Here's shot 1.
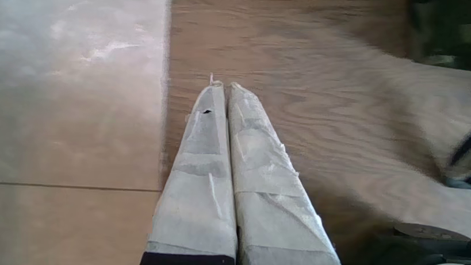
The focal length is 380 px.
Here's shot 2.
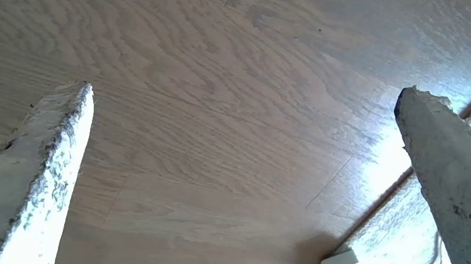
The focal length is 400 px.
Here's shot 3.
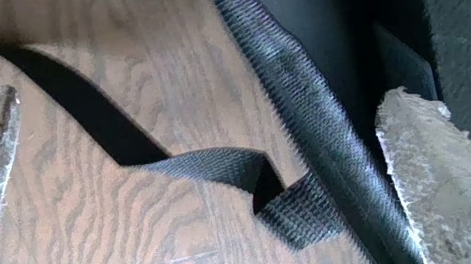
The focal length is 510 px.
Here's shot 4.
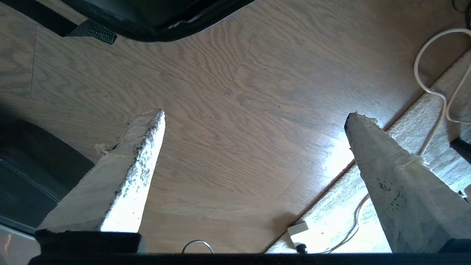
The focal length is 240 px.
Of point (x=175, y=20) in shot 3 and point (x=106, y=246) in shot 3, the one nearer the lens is point (x=175, y=20) in shot 3.
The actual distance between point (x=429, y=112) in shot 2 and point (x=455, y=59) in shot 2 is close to 0.53 meters.
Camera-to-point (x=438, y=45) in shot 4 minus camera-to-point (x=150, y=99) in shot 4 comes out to 0.07 meters.
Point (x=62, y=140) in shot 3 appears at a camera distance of 0.31 meters.
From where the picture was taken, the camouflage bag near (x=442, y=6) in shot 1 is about 0.53 meters away.
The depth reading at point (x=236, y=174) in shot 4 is 0.61 meters.
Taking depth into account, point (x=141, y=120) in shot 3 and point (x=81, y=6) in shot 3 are 0.07 meters apart.
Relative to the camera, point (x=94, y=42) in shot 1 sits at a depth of 0.55 meters.
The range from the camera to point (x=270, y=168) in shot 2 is 0.61 meters.
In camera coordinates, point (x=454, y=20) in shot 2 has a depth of 0.53 meters.
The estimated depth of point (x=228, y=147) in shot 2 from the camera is 0.56 meters.
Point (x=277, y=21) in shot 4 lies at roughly 0.40 meters from the camera.
